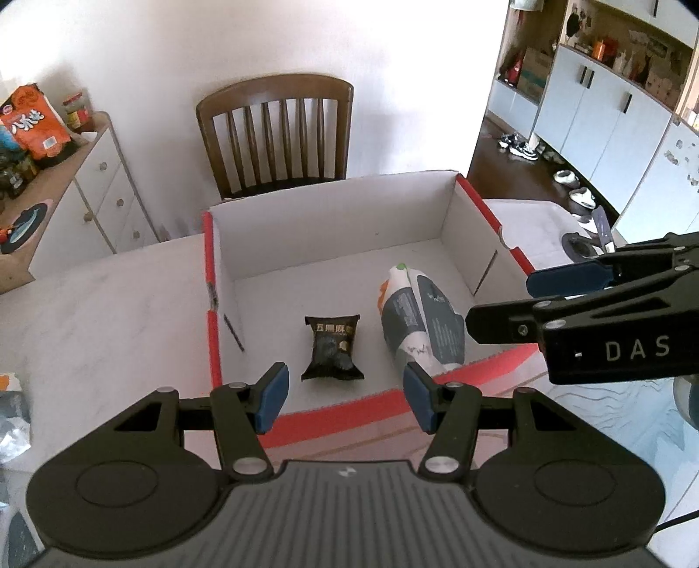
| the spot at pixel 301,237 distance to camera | 35.6 centimeters |
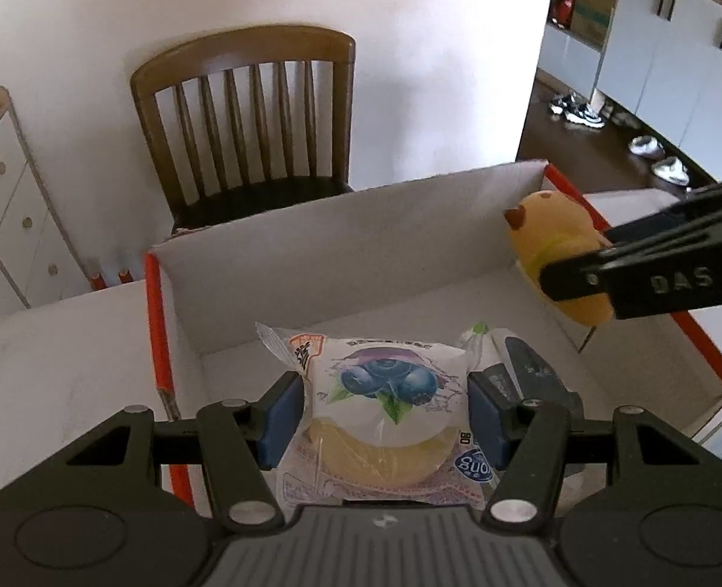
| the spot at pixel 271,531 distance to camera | 5.7 centimeters |
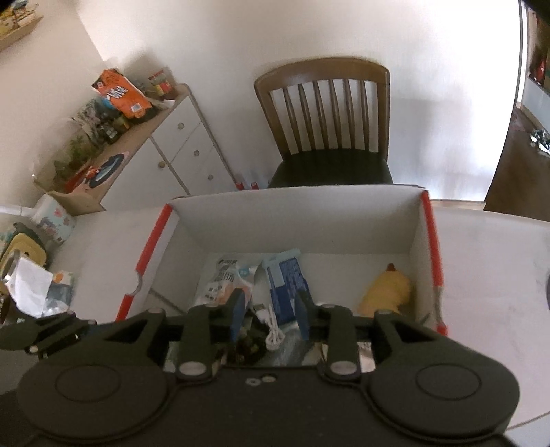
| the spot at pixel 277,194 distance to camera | 24.4 centimeters |
